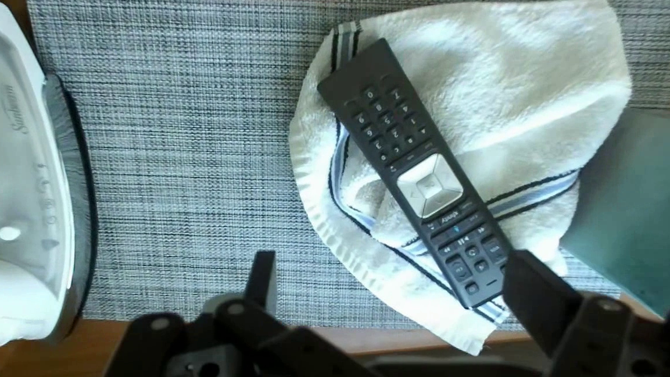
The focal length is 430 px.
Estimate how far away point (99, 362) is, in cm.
37.3
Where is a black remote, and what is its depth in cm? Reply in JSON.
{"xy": [420, 172], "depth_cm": 27.4}
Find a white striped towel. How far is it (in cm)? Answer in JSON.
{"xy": [519, 96], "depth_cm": 26.4}
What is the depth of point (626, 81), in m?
0.25
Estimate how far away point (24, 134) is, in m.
0.27
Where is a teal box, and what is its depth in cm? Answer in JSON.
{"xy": [629, 213], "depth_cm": 25.9}
